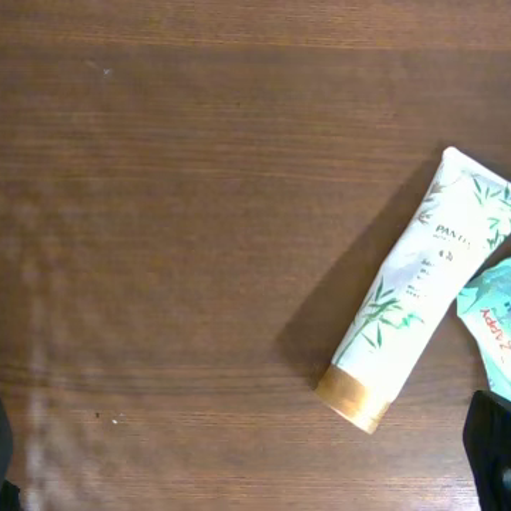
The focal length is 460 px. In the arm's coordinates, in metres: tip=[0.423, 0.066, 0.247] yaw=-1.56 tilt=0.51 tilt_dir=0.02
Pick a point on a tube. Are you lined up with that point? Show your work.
Tube: at (474, 206)
Going straight down, the gripper lands at: (241, 318)
Gap right in the image: about 0.168 m
Gap up in the image: about 0.084 m
Image right, in the arm's axes = (cos(yaw), sin(yaw)) = (cos(-1.56), sin(-1.56)) = (0.011, -1.000)
Image up, in the arm's axes = (-sin(yaw), cos(yaw)) = (1.000, 0.011)
Move = gap right * image right + gap up * image up = 0.168 * (0.011, -1.000) + 0.084 * (1.000, 0.011) = (0.086, -0.167) m
New position = tip + move = (0.423, 0.066) + (0.086, -0.167) = (0.509, -0.101) m
Length of the move = sqrt(0.086^2 + (-0.167)^2) = 0.188 m
Lined up (within 0.02 m)? 0.188 >= 0.02, so no
